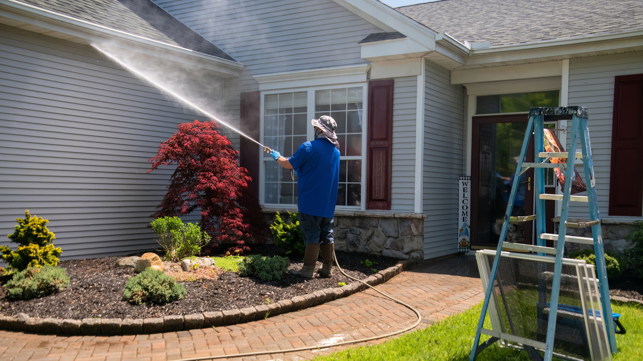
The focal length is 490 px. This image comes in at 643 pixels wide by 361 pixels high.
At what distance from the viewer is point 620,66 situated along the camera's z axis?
23.2 feet

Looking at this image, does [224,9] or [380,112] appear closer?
[380,112]

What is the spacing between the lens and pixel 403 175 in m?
7.91

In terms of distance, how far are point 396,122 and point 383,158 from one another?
2.06 feet

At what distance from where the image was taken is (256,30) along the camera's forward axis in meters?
9.47

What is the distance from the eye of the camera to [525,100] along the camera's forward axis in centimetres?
848

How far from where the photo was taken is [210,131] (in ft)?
26.0

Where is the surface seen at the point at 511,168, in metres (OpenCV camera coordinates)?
(3.46, -0.23, 8.84)

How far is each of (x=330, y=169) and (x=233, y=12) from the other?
17.8ft

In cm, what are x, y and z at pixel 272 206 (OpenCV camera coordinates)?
(-92, 48, 914)

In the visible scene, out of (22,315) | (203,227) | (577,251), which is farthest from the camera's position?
(203,227)

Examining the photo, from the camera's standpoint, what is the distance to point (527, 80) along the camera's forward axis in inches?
326

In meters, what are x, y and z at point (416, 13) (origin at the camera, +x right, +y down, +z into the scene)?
(2.15, -3.79, 11.01)

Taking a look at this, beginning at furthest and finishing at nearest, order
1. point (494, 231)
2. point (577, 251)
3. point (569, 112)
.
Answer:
point (494, 231) > point (577, 251) > point (569, 112)

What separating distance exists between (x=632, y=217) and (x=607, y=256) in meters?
1.45

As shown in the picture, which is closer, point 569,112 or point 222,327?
point 569,112

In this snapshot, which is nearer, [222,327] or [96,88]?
[222,327]

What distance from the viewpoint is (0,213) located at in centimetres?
669

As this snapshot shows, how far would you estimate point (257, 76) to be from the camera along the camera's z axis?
9250 mm

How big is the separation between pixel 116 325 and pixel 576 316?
143 inches

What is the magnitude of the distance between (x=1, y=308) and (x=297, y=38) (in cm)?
632

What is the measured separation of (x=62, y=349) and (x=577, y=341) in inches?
150

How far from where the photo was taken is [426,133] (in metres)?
7.90
